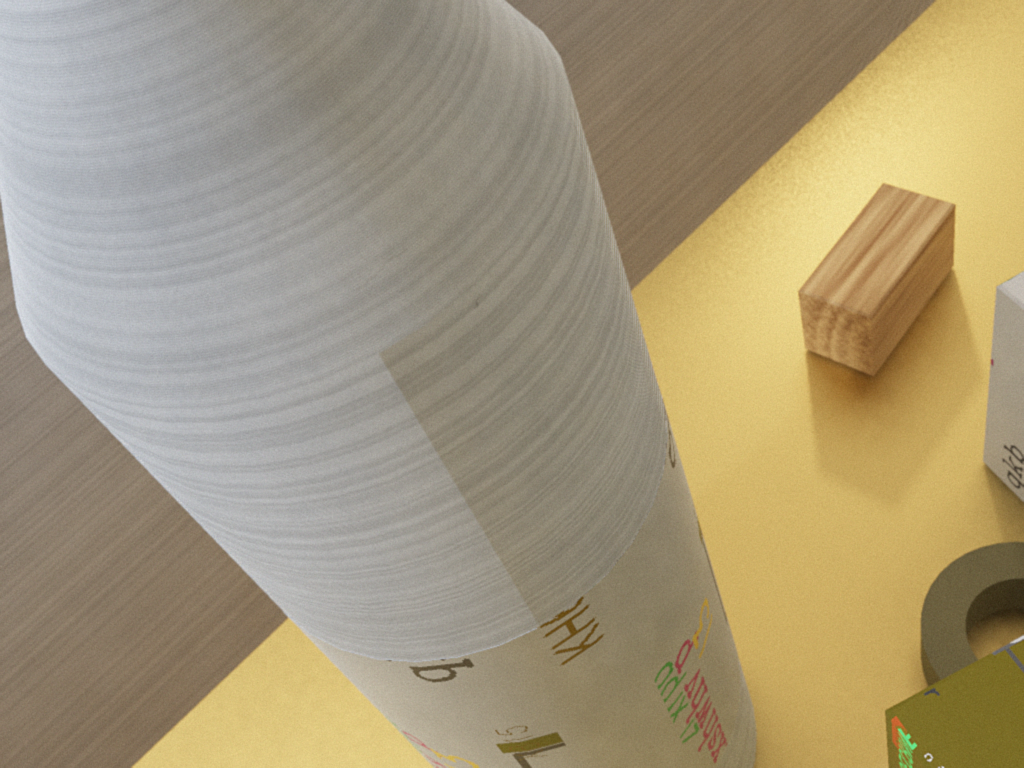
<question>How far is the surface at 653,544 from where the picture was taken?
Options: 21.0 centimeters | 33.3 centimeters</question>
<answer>21.0 centimeters</answer>
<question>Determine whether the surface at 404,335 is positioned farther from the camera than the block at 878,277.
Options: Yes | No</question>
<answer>No</answer>
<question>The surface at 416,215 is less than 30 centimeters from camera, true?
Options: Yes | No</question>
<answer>Yes</answer>
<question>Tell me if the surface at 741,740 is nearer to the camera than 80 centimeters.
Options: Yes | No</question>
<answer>Yes</answer>
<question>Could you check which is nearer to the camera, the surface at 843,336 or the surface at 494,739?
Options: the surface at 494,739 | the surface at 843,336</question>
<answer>the surface at 494,739</answer>
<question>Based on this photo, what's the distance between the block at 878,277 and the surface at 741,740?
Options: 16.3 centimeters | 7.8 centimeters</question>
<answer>16.3 centimeters</answer>
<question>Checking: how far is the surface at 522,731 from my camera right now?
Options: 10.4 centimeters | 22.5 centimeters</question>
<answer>22.5 centimeters</answer>
